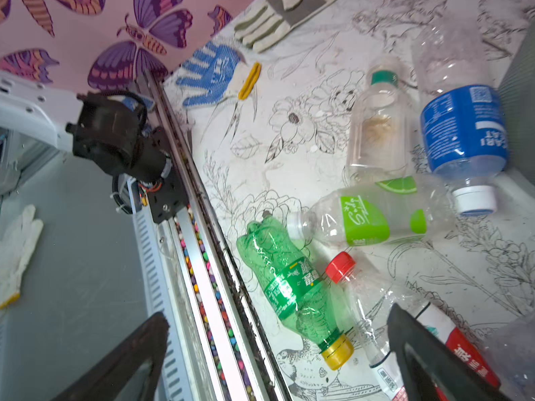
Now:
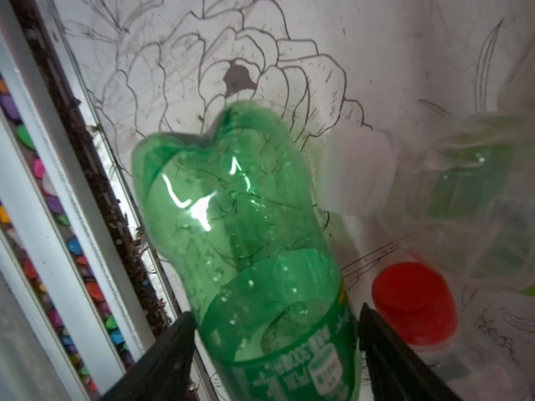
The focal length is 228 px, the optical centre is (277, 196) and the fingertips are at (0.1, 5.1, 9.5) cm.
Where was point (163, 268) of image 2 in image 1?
[250, 304]
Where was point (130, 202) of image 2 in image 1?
[236, 275]
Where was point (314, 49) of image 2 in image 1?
[287, 197]
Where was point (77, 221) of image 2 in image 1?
[219, 282]
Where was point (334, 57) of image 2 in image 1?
[294, 197]
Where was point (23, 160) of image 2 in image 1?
[204, 264]
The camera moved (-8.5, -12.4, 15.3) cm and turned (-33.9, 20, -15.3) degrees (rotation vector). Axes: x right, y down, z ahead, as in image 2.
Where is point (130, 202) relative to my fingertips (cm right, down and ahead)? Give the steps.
Match in image 1: (236, 275)
Lens distortion: small, but non-square pixels can throw off triangulation
Depth ~ 14.0 cm
Right of the camera = (x - centre x) * depth / focal length = (130 - 277) * 14.0 / 228 = -9.0 cm
Down from the camera = (y - centre y) * depth / focal length = (202 - 196) * 14.0 / 228 = 0.4 cm
Offset = (right, down, depth) - fingertips = (-9.0, 0.4, 14.0) - (0.1, 5.1, 9.5) = (-9.1, -4.7, 4.5) cm
Between the fingers? no
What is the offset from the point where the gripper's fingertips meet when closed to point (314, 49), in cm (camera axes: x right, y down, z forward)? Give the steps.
Match in image 1: (287, 197)
Lens distortion: small
With the camera's turn undone = (287, 197) rotated by (33.9, -20, 15.3) degrees = (218, 31)
Parallax in x = 218 - 314 = -96 px
Pixels from centre = 218 - 277 = -59 px
Depth = (focal length * move right - pixels from centre * move ahead) / parallax = (228 * (-8.5) - (-59) * 15.3) / (-96) = (-1938 - (-902.7)) / (-96) = -1035.3 / (-96) = 10.8 cm
Right of the camera ~ 1.8 cm
Down from the camera ~ -6.5 cm
Offset = (right, down, depth) - fingertips = (1.8, -6.5, 10.8) - (0.1, 5.1, 9.5) = (1.7, -11.6, 1.3) cm
Between the fingers? no
